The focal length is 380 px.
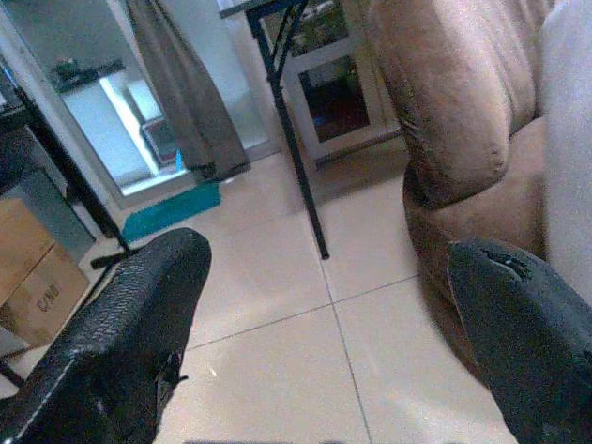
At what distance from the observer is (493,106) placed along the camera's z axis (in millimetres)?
523

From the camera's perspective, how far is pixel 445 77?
0.486m

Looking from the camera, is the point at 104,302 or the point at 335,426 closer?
the point at 104,302

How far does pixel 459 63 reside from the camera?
489 mm

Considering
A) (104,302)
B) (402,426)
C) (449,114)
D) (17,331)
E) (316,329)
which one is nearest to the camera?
(104,302)

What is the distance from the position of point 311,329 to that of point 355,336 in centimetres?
11.4

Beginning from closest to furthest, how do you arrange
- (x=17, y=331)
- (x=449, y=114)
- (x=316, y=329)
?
(x=449, y=114) → (x=316, y=329) → (x=17, y=331)

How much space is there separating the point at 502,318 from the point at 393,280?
0.936 metres

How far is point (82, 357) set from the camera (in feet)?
0.181

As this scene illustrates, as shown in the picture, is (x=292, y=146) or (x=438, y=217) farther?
(x=292, y=146)

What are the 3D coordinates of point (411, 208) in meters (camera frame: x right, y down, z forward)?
(0.200, -0.022, 0.658)

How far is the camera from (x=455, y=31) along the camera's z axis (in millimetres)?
504

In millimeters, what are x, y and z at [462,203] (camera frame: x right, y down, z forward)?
(239, -27, 547)

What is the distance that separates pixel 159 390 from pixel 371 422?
0.738m

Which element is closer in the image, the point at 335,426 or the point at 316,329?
the point at 335,426

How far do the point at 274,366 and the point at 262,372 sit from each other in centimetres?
3.1

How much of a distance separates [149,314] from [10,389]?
140.8 centimetres

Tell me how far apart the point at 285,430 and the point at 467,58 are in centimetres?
71.4

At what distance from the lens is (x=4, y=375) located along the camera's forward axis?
98.7cm

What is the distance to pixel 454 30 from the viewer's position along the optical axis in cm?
50.3

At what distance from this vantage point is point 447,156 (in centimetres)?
51.3

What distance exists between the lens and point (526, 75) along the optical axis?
661 mm

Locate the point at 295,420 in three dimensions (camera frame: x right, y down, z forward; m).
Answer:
(-0.001, 0.394, 0.758)
